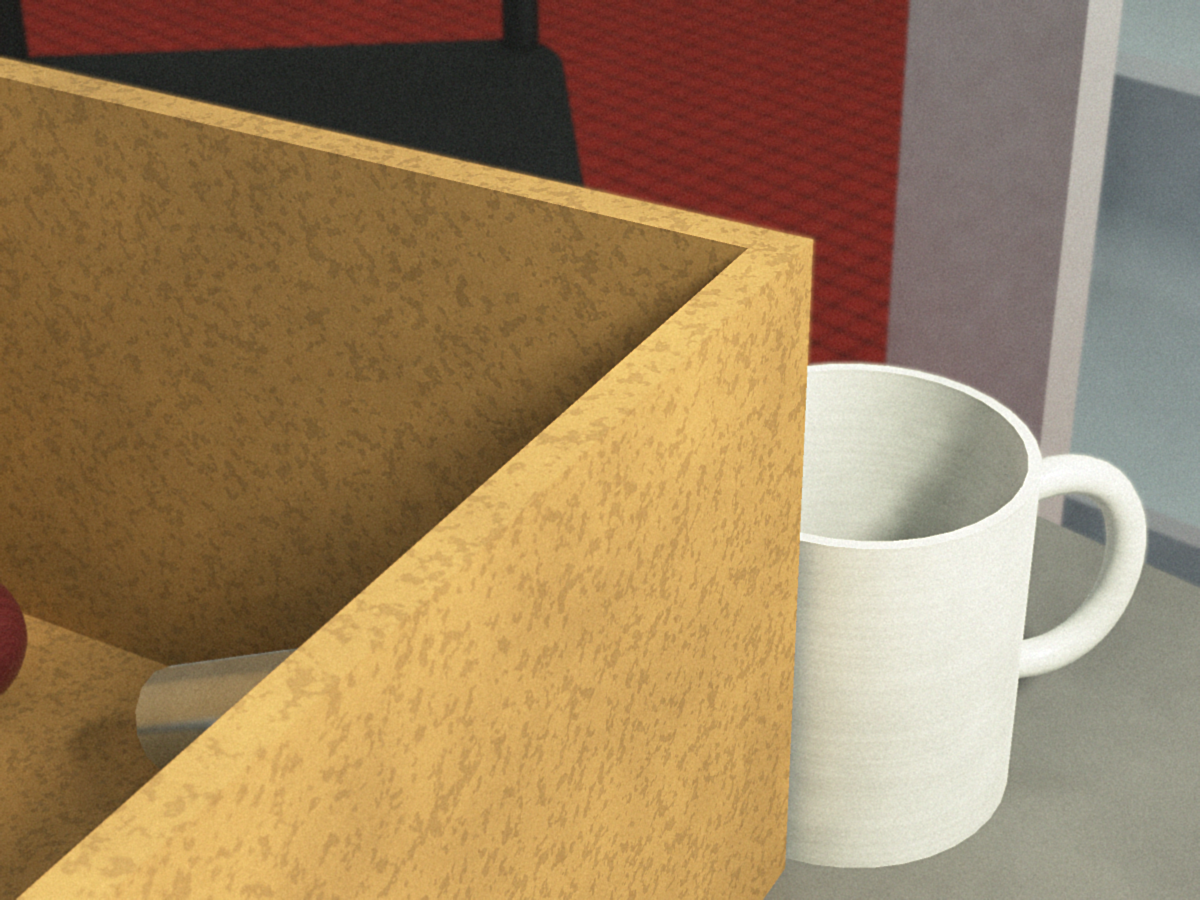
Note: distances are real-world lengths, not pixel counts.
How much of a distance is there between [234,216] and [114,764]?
15.3cm

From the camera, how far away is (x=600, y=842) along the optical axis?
42.7cm

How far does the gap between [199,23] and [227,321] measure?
2.587 m

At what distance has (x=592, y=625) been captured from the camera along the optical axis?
0.398 metres

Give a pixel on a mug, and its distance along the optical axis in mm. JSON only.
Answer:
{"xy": [924, 608], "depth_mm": 498}

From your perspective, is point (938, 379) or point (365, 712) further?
point (938, 379)

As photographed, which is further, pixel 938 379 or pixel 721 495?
pixel 938 379

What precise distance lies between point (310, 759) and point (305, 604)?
0.245m

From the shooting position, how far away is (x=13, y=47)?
1612mm

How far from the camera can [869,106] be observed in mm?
2737

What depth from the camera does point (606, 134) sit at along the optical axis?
2669 mm

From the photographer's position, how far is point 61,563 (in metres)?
0.606

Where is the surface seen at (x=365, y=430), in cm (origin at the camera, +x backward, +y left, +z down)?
(-52.3, 5.6, -0.5)

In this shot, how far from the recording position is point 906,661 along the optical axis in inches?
19.88

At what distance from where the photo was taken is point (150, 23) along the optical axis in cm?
301.5

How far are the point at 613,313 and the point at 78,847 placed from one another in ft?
0.685

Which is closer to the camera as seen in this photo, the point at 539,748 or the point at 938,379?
the point at 539,748

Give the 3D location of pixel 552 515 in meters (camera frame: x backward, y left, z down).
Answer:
(-0.372, 0.008, 0.011)
